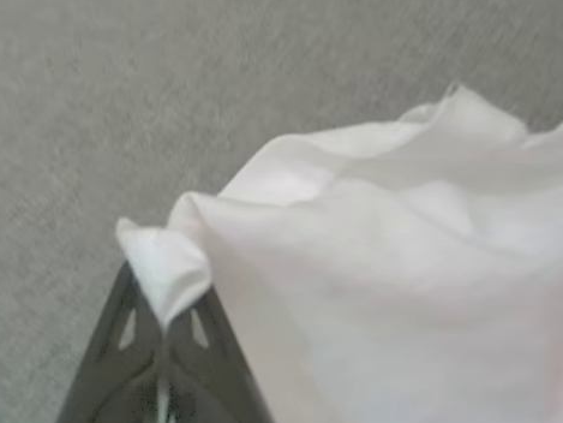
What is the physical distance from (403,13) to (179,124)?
7.3cm

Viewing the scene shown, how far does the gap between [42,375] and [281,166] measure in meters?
0.071

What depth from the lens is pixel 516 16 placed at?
7.05 inches

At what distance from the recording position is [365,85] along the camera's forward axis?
0.163m

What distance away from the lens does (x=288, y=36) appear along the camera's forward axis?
17.1 cm

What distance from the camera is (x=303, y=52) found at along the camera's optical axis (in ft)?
0.552

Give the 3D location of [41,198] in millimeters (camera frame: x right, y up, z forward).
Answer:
(-60, 3, 141)

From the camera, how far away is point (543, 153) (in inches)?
5.60

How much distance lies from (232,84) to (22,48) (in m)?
0.067

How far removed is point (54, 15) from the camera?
17.6 cm

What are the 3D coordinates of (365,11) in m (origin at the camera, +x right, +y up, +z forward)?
(0.023, 0.057, 0.177)

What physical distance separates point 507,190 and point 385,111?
38 millimetres

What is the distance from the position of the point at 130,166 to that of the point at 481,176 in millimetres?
81

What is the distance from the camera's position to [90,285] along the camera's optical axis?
0.130 metres

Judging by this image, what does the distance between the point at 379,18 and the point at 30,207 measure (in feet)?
0.363

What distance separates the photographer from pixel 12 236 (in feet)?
0.443

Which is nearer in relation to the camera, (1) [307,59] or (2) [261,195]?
(2) [261,195]

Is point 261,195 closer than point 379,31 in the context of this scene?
Yes

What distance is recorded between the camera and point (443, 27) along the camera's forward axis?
0.175m

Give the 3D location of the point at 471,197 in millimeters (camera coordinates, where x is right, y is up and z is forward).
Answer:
(38, 3, 132)
